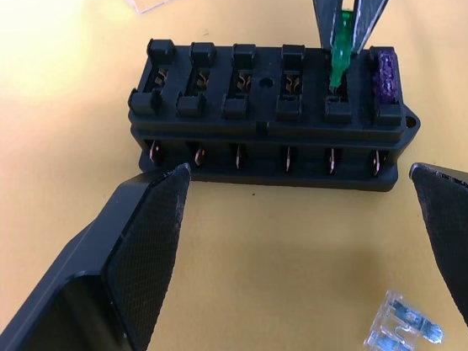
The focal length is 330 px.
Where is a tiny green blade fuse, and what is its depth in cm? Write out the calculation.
Position in the image: (341, 51)
Edges: (337, 86), (345, 10)
Size in the image = √((345 − 337)² + (86 − 10)²) = 76 px
Actual size ≈ 2.5 cm
Depth = focal length × actual size ÷ size in the image = 330 × 2.5 ÷ 76 = 10.9 cm
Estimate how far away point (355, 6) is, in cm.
10.3
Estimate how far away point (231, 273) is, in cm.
11.3
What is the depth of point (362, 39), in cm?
11.7
